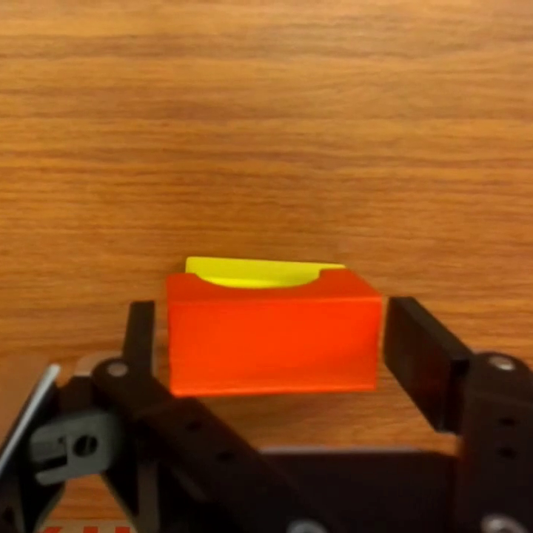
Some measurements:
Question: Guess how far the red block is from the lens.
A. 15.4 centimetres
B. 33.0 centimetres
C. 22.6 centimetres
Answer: A

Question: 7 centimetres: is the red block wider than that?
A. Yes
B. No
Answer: B

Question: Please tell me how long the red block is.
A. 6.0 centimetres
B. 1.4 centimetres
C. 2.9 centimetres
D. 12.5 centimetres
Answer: A

